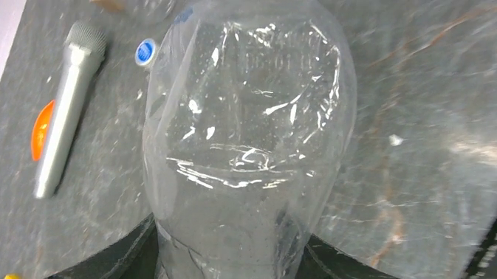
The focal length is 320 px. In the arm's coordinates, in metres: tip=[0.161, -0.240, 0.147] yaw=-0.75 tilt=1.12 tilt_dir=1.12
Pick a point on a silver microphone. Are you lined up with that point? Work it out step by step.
Silver microphone: at (85, 42)
Where the gripper would land if lowered straight down: (307, 221)
Error right in the picture ≈ -0.246 m
Error up in the picture ≈ 0.216 m
Picture right, in the arm's axes = (cos(yaw), sin(yaw)) = (cos(-0.75), sin(-0.75)) = (0.732, -0.682)
Picture up, in the arm's axes = (-sin(yaw), cos(yaw)) = (0.682, 0.732)
Move = error right × picture right + error up × picture up = -0.246 × (0.732, -0.682) + 0.216 × (0.682, 0.732) = (-0.033, 0.326) m
Goal = tip + move = (0.161, -0.240) + (-0.033, 0.326) = (0.128, 0.086) m
Distance to move = √((-0.033)² + 0.326²) = 0.328 m
Lined up (within 0.02 m)? 0.328 ≥ 0.02, so no
